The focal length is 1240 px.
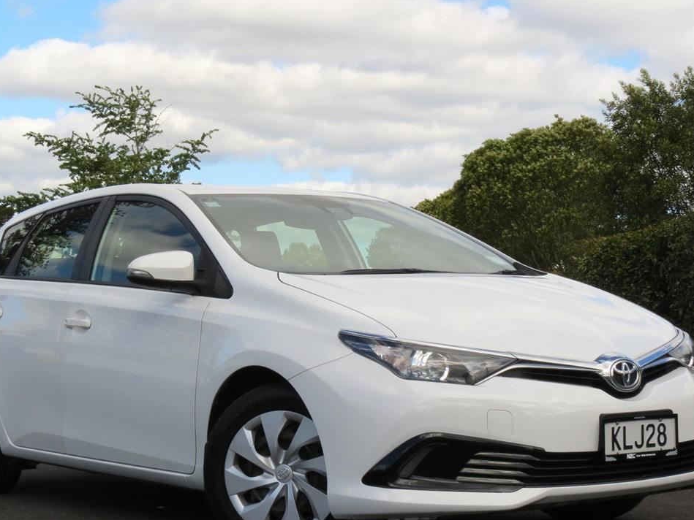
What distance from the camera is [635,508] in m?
6.55

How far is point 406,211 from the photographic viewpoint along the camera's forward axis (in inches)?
273

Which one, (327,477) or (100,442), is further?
(100,442)

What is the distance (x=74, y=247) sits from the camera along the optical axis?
687 cm

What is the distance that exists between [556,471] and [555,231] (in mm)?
48262

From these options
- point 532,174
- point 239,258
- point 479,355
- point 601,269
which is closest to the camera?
point 479,355

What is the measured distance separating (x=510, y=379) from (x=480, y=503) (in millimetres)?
476

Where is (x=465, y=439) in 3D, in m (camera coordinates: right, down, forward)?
(0.44, 0.67, 4.66)

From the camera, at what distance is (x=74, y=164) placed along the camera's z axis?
31.7 m

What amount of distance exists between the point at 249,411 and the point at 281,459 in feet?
0.83

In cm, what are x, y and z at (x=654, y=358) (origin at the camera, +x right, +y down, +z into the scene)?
(125, 40, 510)

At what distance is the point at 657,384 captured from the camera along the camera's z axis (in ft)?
16.6

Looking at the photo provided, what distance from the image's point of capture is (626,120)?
45.0 m

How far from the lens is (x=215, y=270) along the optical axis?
566cm

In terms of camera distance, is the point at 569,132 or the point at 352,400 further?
the point at 569,132

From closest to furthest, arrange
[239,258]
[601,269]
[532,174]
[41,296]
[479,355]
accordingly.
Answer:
[479,355]
[239,258]
[41,296]
[601,269]
[532,174]

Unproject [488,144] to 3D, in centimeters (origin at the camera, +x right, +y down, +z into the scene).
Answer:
(635, -516, 5567)

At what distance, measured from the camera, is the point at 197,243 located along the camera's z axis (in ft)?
19.3

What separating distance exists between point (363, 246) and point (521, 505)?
1.99 m

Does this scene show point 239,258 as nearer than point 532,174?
Yes

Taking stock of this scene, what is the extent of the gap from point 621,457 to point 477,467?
59 centimetres

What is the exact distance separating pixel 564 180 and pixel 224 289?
4849cm

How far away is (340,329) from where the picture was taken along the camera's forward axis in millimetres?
4895
